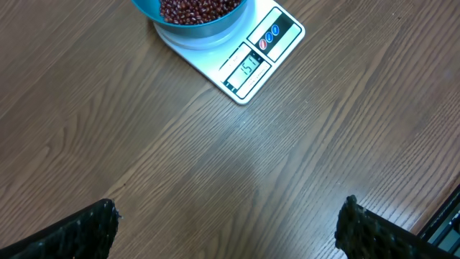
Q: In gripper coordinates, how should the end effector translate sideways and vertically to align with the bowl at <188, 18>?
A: Go 0.058 metres left and 0.070 metres up.
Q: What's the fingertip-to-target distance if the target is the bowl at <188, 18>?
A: About 0.294 metres from the bowl at <188, 18>.
